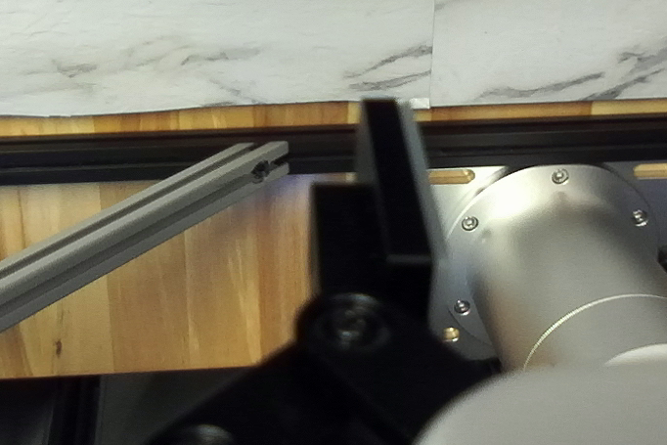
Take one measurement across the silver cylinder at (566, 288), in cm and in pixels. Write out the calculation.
Physical size ≈ 9.3 cm
Endpoints: (488, 332), (652, 241)
Apparent size = sqrt((652 - 488)^2 + (332 - 241)^2) = 188 px
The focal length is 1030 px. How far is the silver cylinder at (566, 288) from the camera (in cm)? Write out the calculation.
Depth = focal length * physical size / apparent size = 1030 * 9.3 / 188 = 51.0 cm
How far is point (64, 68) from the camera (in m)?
0.53
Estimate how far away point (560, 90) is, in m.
0.55
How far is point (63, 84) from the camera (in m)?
0.53
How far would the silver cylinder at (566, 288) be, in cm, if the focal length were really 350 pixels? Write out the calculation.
Depth = focal length * physical size / apparent size = 350 * 9.3 / 188 = 17.3 cm
